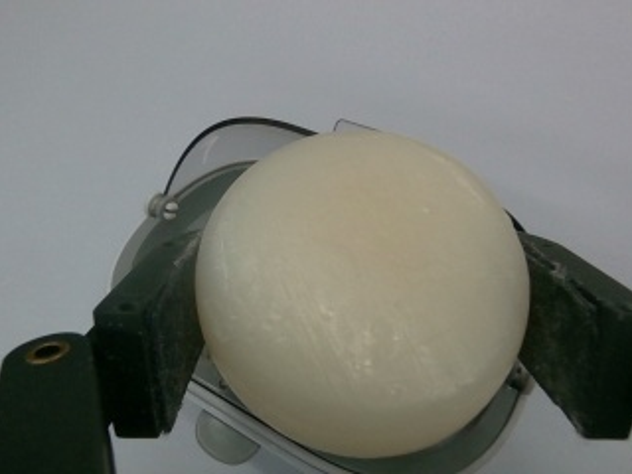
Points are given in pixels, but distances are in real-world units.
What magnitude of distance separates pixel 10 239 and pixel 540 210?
264 millimetres

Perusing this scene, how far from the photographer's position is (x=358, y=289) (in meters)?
0.075

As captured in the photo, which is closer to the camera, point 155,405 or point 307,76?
point 155,405

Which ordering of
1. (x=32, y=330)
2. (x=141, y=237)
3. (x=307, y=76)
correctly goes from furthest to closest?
(x=307, y=76) > (x=32, y=330) > (x=141, y=237)

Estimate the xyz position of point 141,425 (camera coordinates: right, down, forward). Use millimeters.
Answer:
(-28, 31, 69)

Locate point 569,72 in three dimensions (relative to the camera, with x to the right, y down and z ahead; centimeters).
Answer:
(12.5, -8.1, 20.9)

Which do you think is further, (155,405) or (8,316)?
(8,316)

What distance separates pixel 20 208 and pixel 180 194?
0.482 ft

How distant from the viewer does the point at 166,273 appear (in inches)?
3.06

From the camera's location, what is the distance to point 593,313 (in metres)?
0.069

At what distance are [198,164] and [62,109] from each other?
0.181 m

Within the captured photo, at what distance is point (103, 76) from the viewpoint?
280 millimetres

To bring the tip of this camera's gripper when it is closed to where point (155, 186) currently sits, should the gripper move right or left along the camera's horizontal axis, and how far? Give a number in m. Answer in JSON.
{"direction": "left", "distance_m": 0.095}

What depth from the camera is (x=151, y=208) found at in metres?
0.147

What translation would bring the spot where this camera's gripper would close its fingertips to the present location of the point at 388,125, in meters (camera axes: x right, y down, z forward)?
(0.026, -0.064, 0.102)

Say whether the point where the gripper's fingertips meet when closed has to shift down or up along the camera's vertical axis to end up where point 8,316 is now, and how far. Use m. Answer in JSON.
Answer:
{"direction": "down", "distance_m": 0.030}

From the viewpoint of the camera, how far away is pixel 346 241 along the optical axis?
78mm

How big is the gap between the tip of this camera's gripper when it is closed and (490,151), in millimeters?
120

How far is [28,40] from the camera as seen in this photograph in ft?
1.036

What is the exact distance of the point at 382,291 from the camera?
75 millimetres

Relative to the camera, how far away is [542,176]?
0.185 meters

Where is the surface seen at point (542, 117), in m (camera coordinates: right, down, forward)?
(0.106, -0.056, 0.200)

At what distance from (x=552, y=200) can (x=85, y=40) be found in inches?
12.35

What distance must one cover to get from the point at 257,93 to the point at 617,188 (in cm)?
18.4

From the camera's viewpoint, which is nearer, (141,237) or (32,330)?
(141,237)

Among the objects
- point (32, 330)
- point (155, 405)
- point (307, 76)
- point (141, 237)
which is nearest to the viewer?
point (155, 405)

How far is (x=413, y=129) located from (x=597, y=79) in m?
0.090
